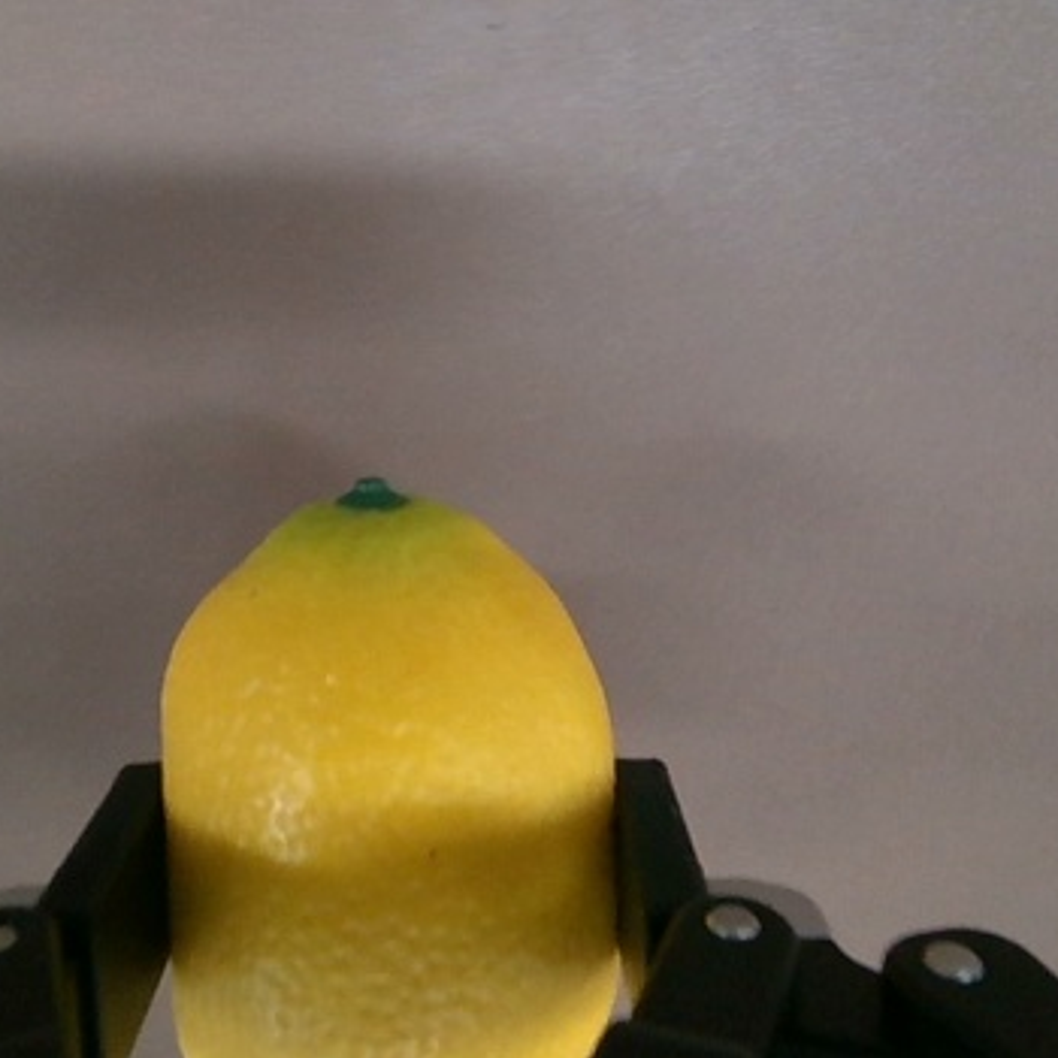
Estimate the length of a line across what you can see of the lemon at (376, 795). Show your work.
Real size ≈ 5.5 cm
Edges: (168, 799), (612, 792)
Apparent size = √((612 − 168)² + (799 − 792)²) = 444 px
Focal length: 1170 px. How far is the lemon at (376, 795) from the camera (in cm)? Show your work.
Depth = focal length × real size ÷ apparent size = 1170 × 5.5 ÷ 444 = 14.5 cm
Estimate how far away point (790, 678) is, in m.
0.238
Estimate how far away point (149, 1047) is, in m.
0.251
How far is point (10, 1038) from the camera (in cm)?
9.3
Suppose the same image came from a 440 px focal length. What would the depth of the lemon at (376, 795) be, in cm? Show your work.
Depth = focal length × real size ÷ apparent size = 440 × 5.5 ÷ 444 = 5.5 cm
